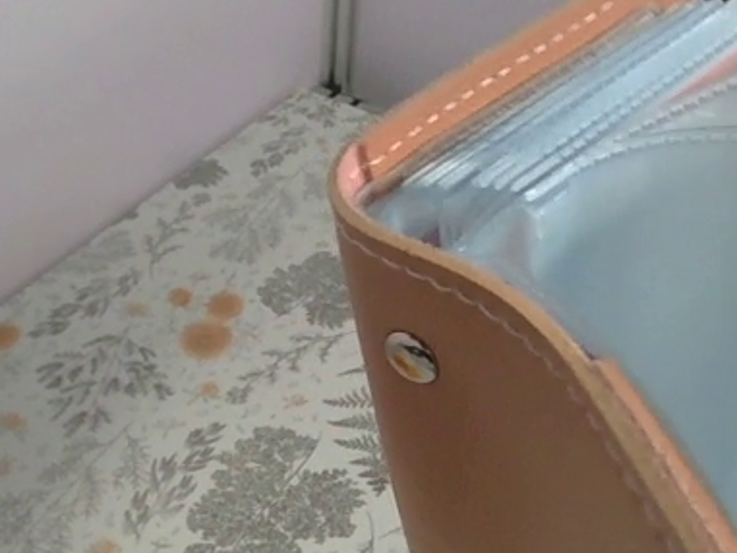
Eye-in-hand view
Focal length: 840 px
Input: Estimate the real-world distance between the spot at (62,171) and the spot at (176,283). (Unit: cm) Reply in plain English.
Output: A string stretched from the spot at (62,171) to the spot at (176,283) would measure 12.8cm.
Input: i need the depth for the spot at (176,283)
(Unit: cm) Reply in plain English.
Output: From where the picture was taken, the spot at (176,283) is about 69.8cm away.
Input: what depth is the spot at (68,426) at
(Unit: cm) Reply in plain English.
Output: The spot at (68,426) lies at roughly 57.8cm from the camera.
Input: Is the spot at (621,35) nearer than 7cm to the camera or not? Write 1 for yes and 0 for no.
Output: 0
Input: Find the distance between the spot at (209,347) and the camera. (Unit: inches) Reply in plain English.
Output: The camera is separated from the spot at (209,347) by 25.4in.
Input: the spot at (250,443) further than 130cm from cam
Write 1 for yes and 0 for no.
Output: 0
